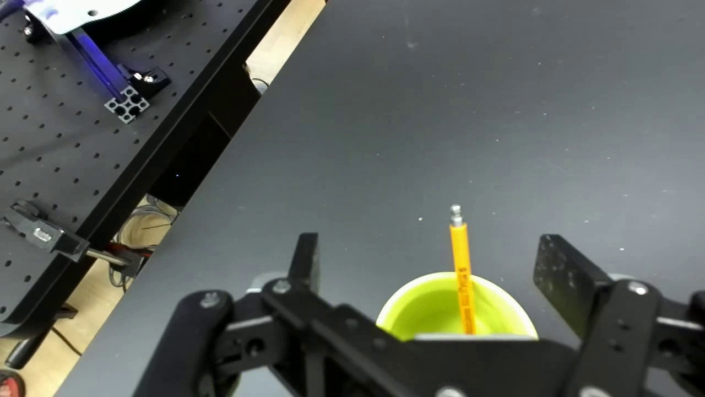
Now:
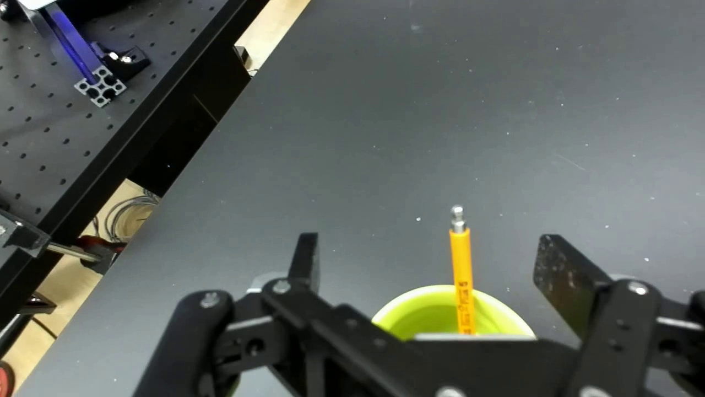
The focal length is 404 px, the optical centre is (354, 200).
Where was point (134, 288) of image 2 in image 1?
[163, 287]
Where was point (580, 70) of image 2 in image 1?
[562, 82]
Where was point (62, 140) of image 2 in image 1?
[92, 155]
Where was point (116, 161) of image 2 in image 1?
[142, 172]
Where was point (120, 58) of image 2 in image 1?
[143, 78]
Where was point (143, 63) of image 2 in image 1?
[164, 82]
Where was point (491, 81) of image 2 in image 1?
[482, 93]
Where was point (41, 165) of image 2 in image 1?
[75, 177]
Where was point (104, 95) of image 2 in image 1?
[130, 112]
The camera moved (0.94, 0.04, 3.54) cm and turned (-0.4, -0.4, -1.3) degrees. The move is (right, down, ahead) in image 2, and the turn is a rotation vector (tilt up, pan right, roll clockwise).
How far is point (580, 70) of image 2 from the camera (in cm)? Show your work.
Match in image 1: (562, 82)
Lens distortion: small
Without the rotation = (562, 82) rotated by (0.4, 0.4, 1.3) degrees = (569, 83)
Disparity in y = 83 − 70 = 13 px
Pixels from centre = 83 − 200 = -117 px
Depth = (focal length × move down − pixels from centre × move ahead) ÷ disparity = (404 × 0.04 − (-117) × 3.54) ÷ 13 = (16.16 − (-414.18)) ÷ 13 = 430.34 ÷ 13 = 33.1 cm
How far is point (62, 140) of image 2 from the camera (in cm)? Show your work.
Match in image 1: (92, 155)
Lens distortion: small
Without the rotation = (92, 155) rotated by (0.4, 0.4, 1.3) degrees = (97, 146)
Disparity in x = 97 − 62 = 35 px
Pixels from centre = 97 − 354 = -257 px
Depth = (focal length × move right − pixels from centre × move ahead) ÷ disparity = (404 × 0.94 − (-257) × 3.54) ÷ 35 = (379.76 − (-909.78)) ÷ 35 = 1289.54 ÷ 35 = 36.8 cm
